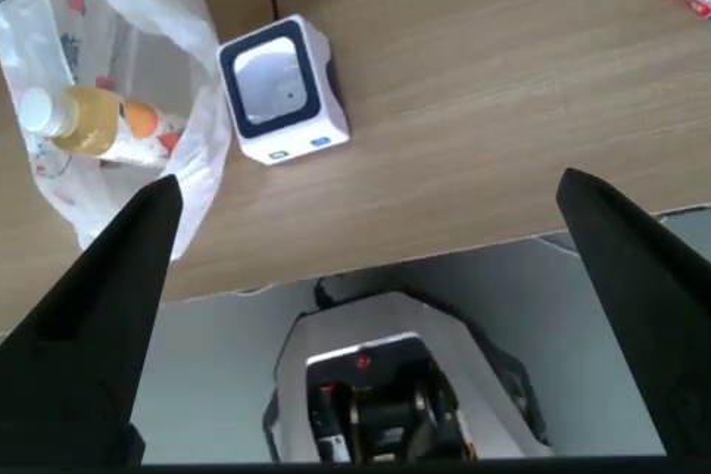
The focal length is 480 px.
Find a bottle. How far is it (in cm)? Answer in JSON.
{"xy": [111, 127], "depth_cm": 42.1}
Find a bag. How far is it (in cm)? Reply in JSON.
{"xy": [100, 18], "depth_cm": 54.8}
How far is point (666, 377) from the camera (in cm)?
8.5
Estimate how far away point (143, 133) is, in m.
0.46
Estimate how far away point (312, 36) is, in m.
0.45
